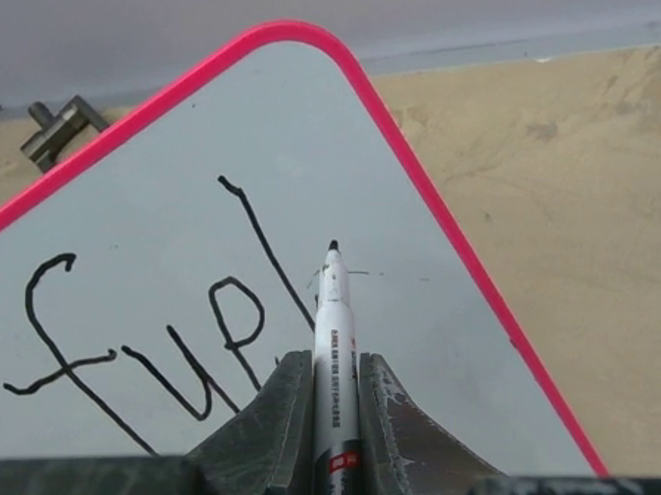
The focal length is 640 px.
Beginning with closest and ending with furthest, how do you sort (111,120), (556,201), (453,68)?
1. (556,201)
2. (453,68)
3. (111,120)

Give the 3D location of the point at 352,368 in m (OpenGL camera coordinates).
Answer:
(0.005, -0.025, -0.132)

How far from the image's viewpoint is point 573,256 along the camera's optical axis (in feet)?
1.349

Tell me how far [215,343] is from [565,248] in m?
0.268

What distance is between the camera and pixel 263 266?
22.7 centimetres

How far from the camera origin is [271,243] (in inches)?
8.81

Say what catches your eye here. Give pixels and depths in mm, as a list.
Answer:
- marker [331, 324]: 146 mm

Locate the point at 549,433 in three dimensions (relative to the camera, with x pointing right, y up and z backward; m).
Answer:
(0.096, -0.082, -0.276)

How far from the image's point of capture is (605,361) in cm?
37.4

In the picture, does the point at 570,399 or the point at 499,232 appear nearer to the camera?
the point at 570,399

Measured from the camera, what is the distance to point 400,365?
0.826ft

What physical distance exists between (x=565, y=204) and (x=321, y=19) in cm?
27.6

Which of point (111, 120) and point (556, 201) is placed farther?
point (111, 120)

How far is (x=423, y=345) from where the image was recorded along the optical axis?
0.249 metres

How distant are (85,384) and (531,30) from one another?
0.436m

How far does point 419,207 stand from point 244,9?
1.378 ft

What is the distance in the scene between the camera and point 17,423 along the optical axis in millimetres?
239

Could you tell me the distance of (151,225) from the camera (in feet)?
0.707
